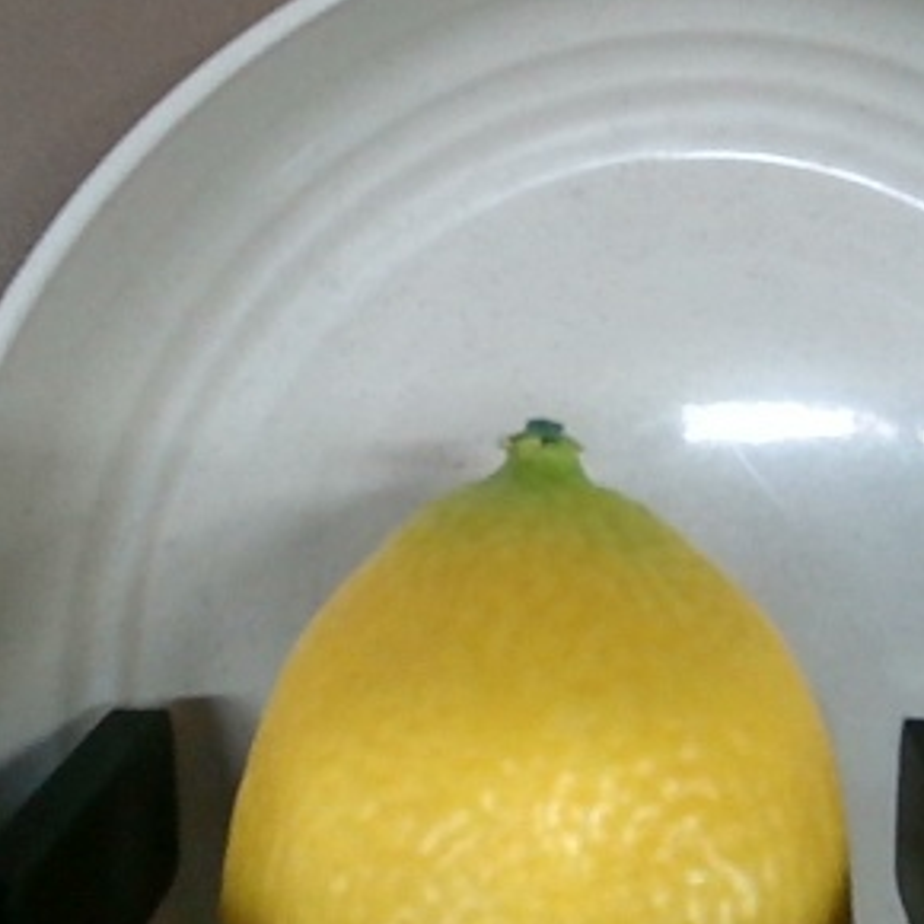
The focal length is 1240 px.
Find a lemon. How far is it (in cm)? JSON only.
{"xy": [536, 823], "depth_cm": 10.1}
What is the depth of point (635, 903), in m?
0.100
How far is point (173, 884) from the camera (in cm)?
15.1
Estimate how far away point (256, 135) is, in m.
0.141
